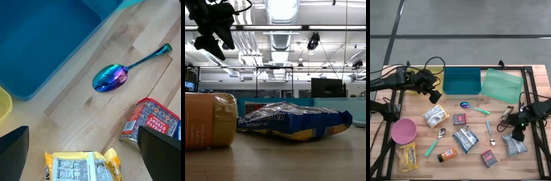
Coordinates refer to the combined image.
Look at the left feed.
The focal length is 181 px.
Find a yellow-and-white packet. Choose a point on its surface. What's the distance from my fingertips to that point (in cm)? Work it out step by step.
Where the fingertips would meet: at (84, 133), depth ≈ 11.0 cm
Yellow-and-white packet: at (83, 172), depth ≈ 25.2 cm
Forward = object depth − fingertip depth = 25.2 − 11.0 = 14.2 cm
Right of the fingertips ≈ 1.1 cm
Down from the fingertips ≈ 8.0 cm
Distance = √(forward² + right² + down²) = √(14.2² + 1.1² + 8.0²) = 16.3 cm
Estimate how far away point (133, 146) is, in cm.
29.5
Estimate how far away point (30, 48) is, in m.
0.314
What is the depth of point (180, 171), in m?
0.072
